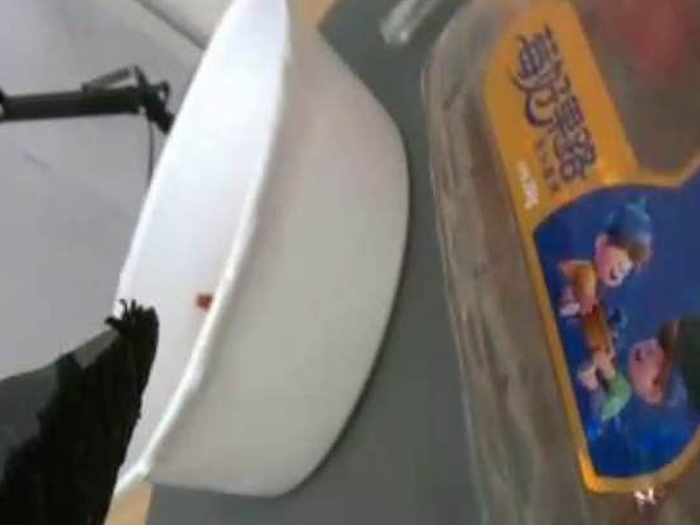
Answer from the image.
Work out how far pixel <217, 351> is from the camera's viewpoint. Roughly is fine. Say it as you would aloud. Two hundred forty-seven millimetres.
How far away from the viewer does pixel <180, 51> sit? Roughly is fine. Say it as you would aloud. Nine hundred ninety-three millimetres.
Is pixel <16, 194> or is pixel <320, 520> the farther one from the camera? Pixel <16, 194>.
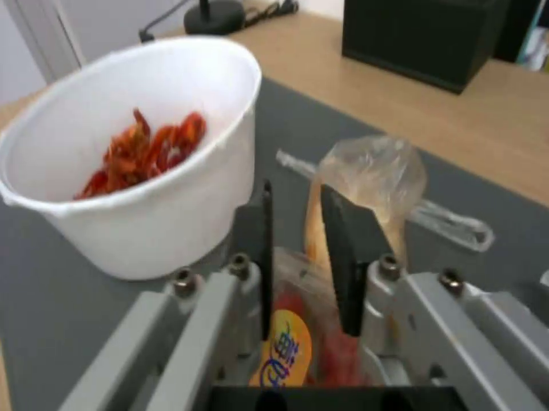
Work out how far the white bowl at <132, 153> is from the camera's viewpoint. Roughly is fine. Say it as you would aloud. Three hundred nineteen millimetres.
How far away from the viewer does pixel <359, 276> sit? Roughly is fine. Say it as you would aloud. Eighty-seven millimetres.
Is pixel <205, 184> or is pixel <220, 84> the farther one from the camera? Pixel <220, 84>.
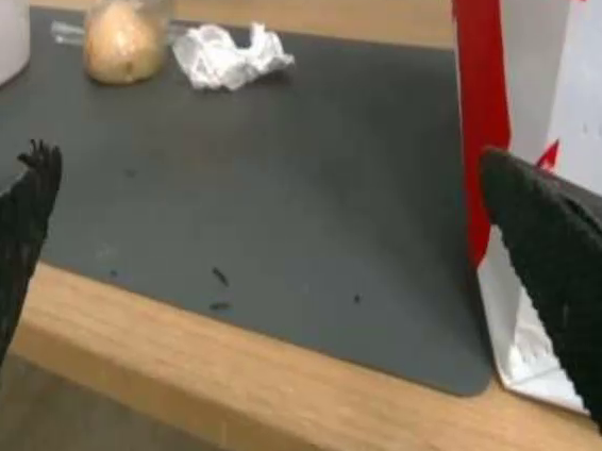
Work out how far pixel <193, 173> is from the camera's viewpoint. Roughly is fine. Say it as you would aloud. Three hundred seventy-five millimetres.
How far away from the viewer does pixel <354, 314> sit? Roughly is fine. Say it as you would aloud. Two hundred eighty-four millimetres.
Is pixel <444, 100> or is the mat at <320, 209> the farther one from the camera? Pixel <444, 100>.
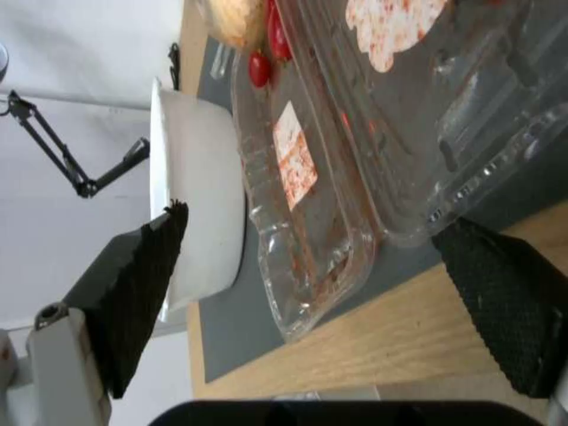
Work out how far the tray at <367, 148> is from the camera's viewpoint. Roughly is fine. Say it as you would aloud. One hundred sixty millimetres.
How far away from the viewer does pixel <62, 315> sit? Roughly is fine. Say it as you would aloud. Sixty-seven millimetres.
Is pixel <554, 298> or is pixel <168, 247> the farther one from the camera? Pixel <168, 247>.
